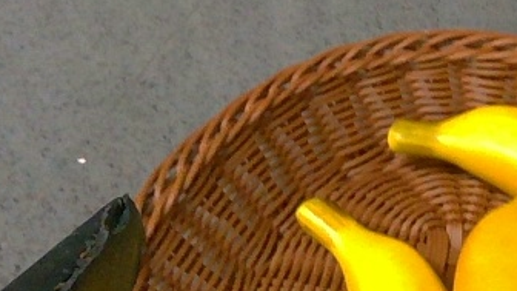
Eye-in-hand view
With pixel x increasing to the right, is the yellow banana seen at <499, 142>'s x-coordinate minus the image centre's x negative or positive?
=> positive
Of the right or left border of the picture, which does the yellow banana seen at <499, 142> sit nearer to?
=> right
